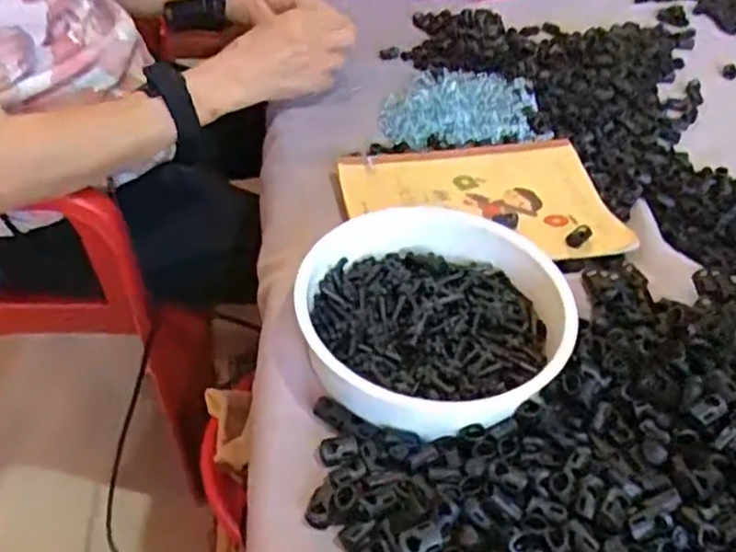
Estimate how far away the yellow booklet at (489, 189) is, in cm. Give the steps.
Edge pixels: (348, 218), (600, 196)
Physical size ≈ 20.2 cm
Size in the image = √((600 − 348)² + (218 − 196)²) = 253 px
Focal length ≈ 720 px
Depth = focal length × physical size ÷ size in the image = 720 × 20.2 ÷ 253 = 57.5 cm
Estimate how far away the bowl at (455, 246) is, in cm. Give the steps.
Edge pixels: (297, 322), (578, 322)
Physical size ≈ 17.3 cm
Size in the image = 578 − 297 = 281 px
Depth = focal length × physical size ÷ size in the image = 720 × 17.3 ÷ 281 = 44.3 cm
